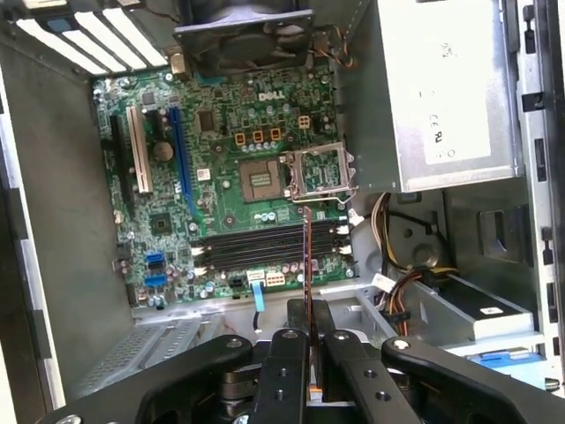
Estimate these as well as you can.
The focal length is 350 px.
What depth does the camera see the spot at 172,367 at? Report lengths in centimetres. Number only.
9.5

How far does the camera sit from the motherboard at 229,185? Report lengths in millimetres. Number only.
365

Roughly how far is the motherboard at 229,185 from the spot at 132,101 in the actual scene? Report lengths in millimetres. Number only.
132

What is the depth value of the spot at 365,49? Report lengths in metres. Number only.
0.255

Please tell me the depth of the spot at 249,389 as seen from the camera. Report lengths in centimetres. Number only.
10.5

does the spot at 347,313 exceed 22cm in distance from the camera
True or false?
True

